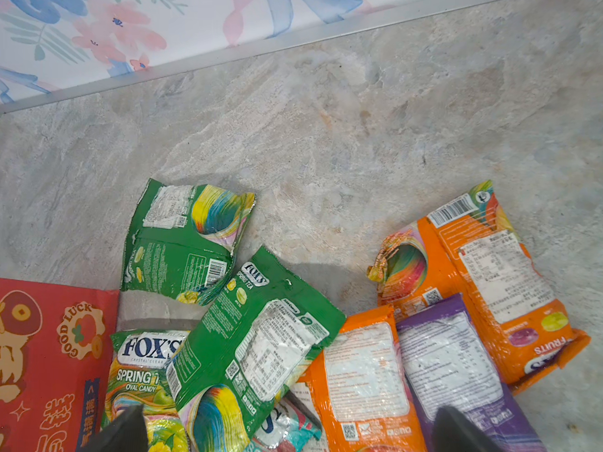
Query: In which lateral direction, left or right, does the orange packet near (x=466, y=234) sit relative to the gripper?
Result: Right.
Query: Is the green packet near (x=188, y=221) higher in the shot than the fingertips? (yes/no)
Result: Yes.
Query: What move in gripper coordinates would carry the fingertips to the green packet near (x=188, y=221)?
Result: 11.0 cm left, 4.0 cm down and 25.7 cm forward.
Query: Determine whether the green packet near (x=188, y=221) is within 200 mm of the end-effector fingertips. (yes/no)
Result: No.
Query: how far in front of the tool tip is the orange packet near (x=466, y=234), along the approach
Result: Approx. 15.8 cm.
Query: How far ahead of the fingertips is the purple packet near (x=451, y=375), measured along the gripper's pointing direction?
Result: Approx. 9.0 cm.
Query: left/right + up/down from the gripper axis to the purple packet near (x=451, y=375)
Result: 11.5 cm right and 8.2 cm down.
